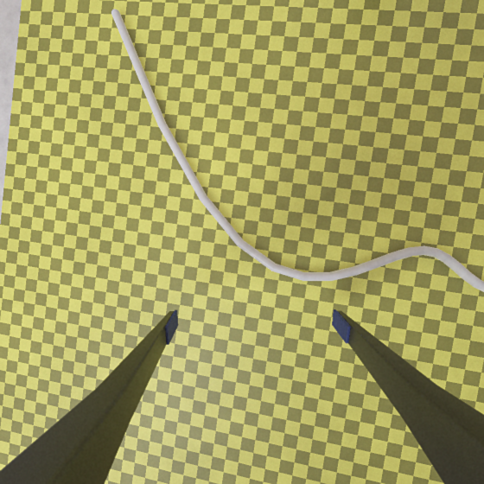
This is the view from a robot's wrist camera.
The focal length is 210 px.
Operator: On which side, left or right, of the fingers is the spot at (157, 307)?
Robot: My answer: left.
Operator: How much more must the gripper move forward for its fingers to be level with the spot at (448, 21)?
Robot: Something like 3.7 centimeters.
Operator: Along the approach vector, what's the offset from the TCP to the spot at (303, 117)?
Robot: 3.7 centimeters along the approach axis.
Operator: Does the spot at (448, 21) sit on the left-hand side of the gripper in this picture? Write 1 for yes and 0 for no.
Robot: 0
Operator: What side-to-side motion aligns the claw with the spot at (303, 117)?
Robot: For the spot at (303, 117): 3.1 centimeters right.
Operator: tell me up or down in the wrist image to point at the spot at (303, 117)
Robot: That's a move up.
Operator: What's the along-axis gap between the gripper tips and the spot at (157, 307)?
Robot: About 2.6 centimeters along the axis.
